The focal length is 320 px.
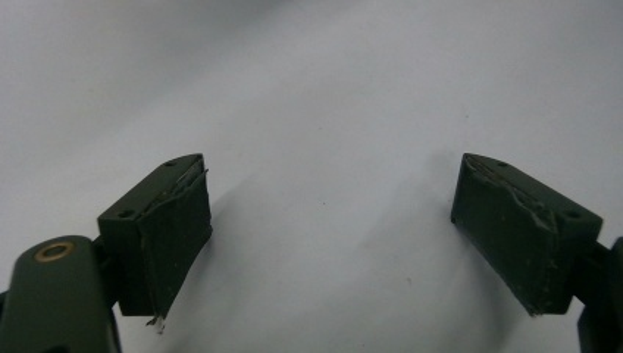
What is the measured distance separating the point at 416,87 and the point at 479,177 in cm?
5.7

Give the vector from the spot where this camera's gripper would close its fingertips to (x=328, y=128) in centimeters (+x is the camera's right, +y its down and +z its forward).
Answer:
(-0.4, -2.0, 0.8)

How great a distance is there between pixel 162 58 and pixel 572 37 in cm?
17.7

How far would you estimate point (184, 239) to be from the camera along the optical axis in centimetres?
7.9

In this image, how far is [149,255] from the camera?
65mm

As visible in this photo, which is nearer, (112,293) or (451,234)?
(112,293)

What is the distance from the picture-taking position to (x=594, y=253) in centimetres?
6.3

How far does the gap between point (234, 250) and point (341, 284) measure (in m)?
0.035

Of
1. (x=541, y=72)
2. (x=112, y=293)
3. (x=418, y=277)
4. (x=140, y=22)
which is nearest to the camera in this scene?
(x=112, y=293)

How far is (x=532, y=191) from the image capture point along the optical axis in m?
0.071

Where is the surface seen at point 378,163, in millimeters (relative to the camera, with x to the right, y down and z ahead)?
(23, -4, 112)

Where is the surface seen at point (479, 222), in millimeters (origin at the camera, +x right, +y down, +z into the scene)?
(44, 12, 84)

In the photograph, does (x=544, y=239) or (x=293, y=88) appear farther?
(x=293, y=88)

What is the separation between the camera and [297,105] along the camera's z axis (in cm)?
12.5

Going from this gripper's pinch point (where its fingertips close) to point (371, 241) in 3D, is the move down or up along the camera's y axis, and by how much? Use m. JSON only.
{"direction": "down", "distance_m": 0.019}

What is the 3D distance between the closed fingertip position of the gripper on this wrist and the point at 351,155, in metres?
0.011

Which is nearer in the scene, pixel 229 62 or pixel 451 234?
pixel 451 234

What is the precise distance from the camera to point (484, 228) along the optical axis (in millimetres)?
82

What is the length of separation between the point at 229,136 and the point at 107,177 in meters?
0.046

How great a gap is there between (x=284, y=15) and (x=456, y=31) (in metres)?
0.078

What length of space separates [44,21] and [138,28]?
0.164 feet

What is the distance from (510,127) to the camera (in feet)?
0.382

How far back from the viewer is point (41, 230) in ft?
0.353

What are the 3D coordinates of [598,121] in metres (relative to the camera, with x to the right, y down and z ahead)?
(0.105, -0.020, 0.116)

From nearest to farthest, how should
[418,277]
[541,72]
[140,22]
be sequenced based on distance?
[418,277], [541,72], [140,22]

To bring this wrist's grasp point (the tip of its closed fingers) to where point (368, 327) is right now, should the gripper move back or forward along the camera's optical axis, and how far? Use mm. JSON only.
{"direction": "back", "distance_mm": 22}

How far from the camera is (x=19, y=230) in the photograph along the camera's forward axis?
0.108 meters
